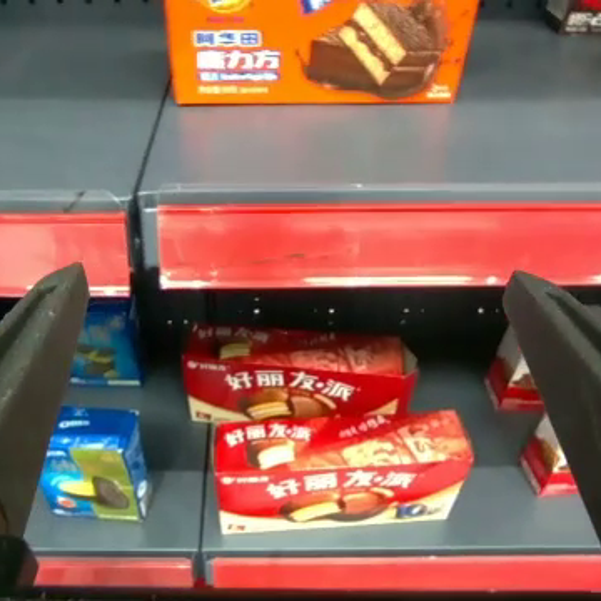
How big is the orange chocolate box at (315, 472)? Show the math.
Real size ≈ 21.1 cm
Endpoints: (217, 479), (472, 462)
Size in pixels = sqrt((472 - 217)^2 + (479 - 462)^2) = 256 px
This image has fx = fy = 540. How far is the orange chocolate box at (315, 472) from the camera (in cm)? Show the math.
Depth = focal length * real size / size in pixels = 540 * 21.1 / 256 = 44.5 cm
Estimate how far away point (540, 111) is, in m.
0.29
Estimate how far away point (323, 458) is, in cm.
44.5
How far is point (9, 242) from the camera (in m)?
0.23
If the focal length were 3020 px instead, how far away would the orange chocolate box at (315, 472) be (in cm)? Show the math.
Depth = focal length * real size / size in pixels = 3020 * 21.1 / 256 = 248.9 cm
